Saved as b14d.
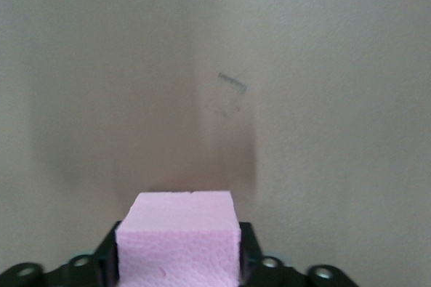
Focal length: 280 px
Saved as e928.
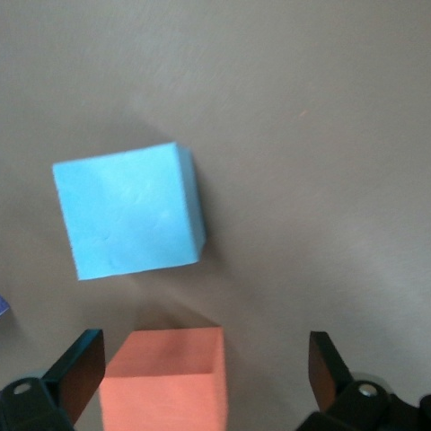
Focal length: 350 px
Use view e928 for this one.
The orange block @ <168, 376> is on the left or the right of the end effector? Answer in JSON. {"value": "left"}
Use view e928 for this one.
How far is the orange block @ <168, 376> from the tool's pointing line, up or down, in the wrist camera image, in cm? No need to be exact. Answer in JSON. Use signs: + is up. {"up_cm": -2}
